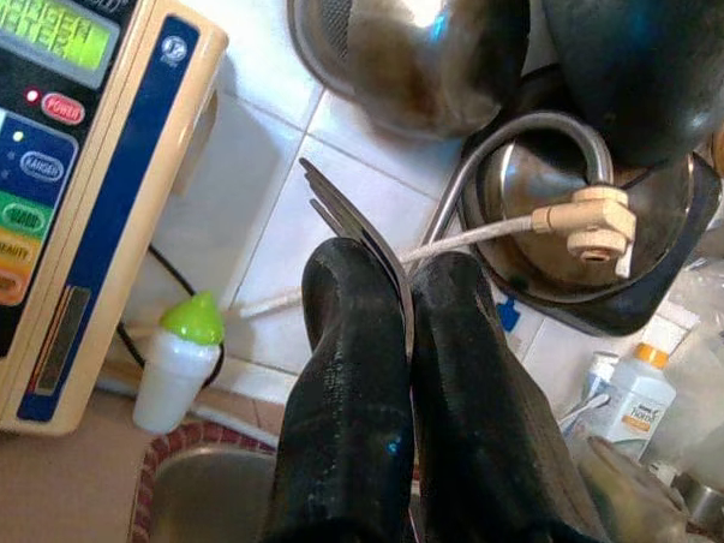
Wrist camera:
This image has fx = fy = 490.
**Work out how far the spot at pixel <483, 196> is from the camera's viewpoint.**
52.9 centimetres.

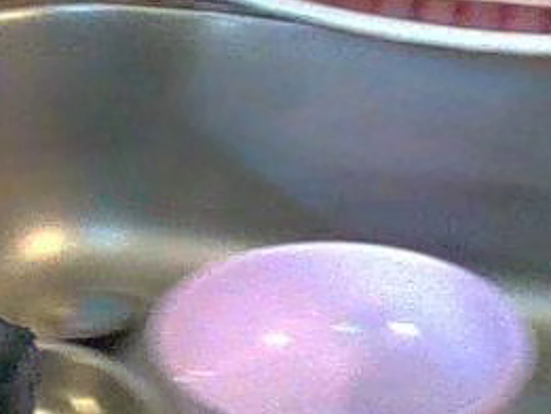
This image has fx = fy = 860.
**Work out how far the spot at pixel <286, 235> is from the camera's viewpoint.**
45.0 centimetres.

